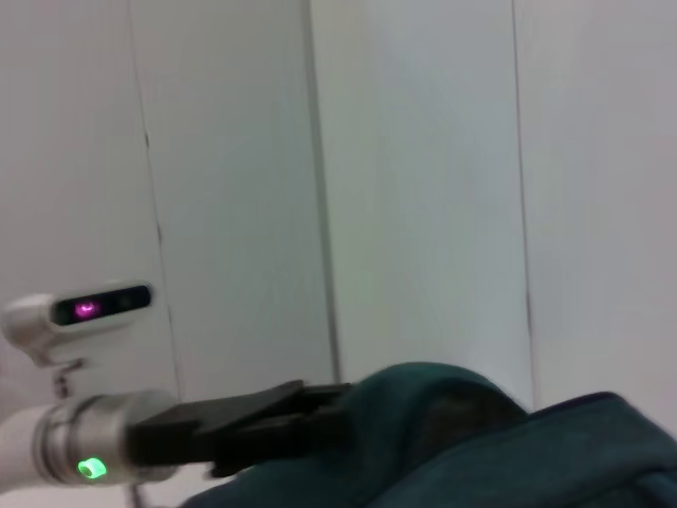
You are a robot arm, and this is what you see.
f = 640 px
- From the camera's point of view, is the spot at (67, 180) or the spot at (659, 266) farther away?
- Probably the spot at (67, 180).
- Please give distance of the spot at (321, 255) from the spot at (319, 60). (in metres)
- I'd say 0.41 m.
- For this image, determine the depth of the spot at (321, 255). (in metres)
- Close to 1.41 m.
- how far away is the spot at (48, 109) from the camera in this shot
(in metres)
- It's 1.29 m away.
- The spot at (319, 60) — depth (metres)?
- Looks like 1.29 m.
